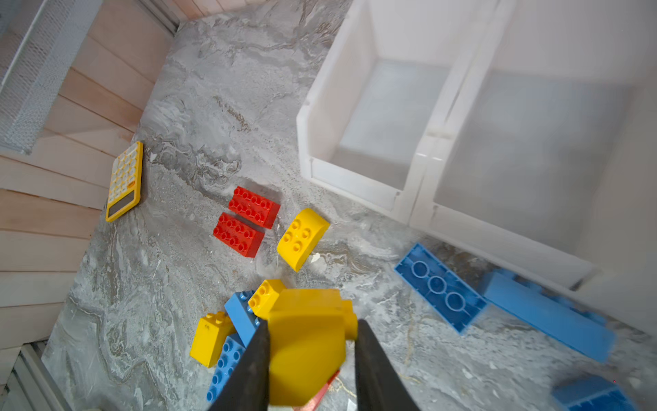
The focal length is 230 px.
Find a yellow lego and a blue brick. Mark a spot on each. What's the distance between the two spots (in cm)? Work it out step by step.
Yellow lego: at (309, 226), depth ≈ 25.0 cm
Blue brick: at (446, 291), depth ≈ 18.6 cm
Gap across the image ≈ 12.1 cm
Depth gap = 25.0 − 18.6 = 6.4 cm
Total distance = √(gap across the image² + depth gap²) = √(12.1² + 6.4²) = 13.7 cm
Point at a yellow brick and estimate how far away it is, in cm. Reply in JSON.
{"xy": [261, 303], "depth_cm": 24.0}
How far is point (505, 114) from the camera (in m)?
0.212
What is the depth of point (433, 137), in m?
0.160
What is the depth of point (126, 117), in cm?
54.6
